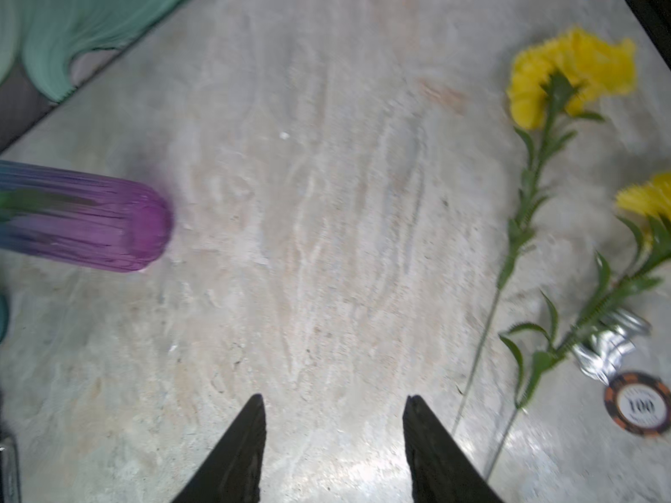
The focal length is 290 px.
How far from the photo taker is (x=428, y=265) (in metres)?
0.274

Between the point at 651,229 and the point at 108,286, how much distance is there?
58.5 cm

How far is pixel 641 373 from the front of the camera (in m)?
0.217

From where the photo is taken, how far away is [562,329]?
23.5 cm

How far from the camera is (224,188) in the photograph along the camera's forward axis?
1.179 feet

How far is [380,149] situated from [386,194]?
46mm

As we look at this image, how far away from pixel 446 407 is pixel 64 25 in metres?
0.692

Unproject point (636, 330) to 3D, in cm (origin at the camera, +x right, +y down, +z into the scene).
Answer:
(21.1, 5.2, 20.4)

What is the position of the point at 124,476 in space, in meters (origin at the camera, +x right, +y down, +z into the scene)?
(-0.263, 0.262, 0.357)

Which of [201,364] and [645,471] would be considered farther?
[201,364]

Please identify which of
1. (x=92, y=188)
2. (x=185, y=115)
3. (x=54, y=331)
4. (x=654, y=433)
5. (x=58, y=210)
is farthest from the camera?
(x=54, y=331)

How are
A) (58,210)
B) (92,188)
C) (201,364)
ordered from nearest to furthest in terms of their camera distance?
(58,210)
(92,188)
(201,364)

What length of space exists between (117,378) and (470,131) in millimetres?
507

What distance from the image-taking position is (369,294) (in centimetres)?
28.9

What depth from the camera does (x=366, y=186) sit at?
0.302 metres

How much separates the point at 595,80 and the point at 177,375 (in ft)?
1.601

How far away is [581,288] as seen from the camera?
23.5 cm

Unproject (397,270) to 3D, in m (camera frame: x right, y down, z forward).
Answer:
(0.061, 0.017, 0.283)

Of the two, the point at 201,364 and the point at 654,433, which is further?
the point at 201,364

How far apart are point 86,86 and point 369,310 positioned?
0.581 meters

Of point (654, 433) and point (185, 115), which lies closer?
point (654, 433)

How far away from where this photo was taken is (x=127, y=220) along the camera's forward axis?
31.7cm

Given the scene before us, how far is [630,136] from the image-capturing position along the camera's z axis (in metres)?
0.236
